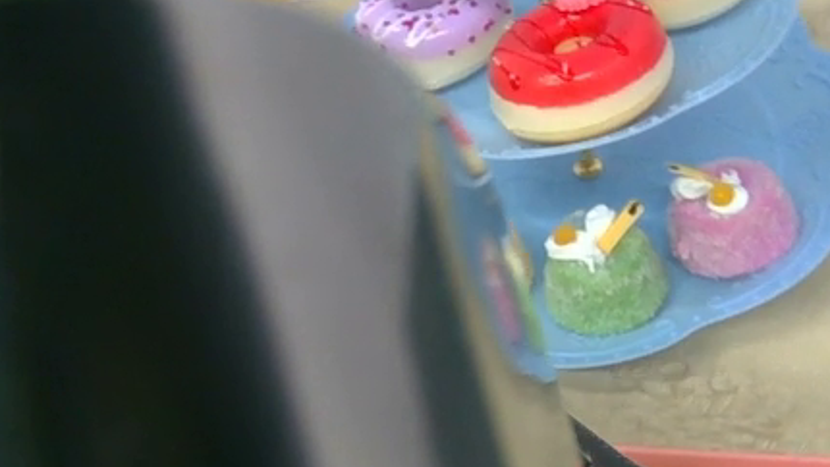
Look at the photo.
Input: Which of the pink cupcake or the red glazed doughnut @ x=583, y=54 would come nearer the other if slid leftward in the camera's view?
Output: the pink cupcake
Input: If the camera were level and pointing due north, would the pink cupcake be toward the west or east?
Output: east
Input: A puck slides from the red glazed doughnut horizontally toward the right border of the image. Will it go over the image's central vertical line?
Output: no
